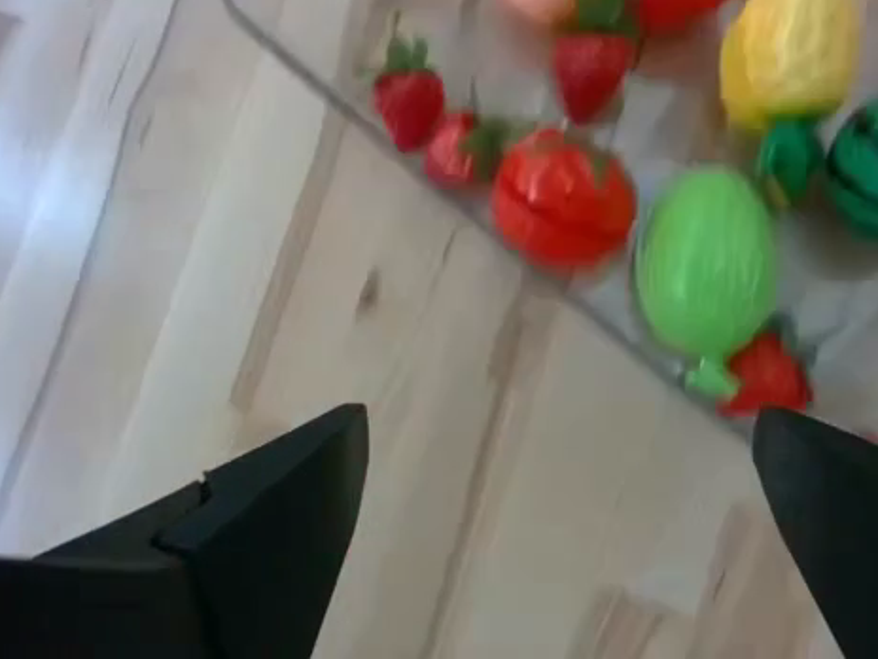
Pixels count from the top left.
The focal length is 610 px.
Query: In image coordinates where y increases downward, which object has the bigger y value: the green fruit at (706, 252) or the red strawberry at (774, 385)?
A. the red strawberry
B. the green fruit
Result: A. the red strawberry
Query: If the image were rotated 180 degrees, which side would the red strawberry at (774, 385) be on, left or right?
A. right
B. left
Result: B. left
Query: If this photo were rotated 180 degrees, which would then sit nearer the top edge, the green fruit at (706, 252) or the red strawberry at (774, 385)?
A. the green fruit
B. the red strawberry
Result: B. the red strawberry
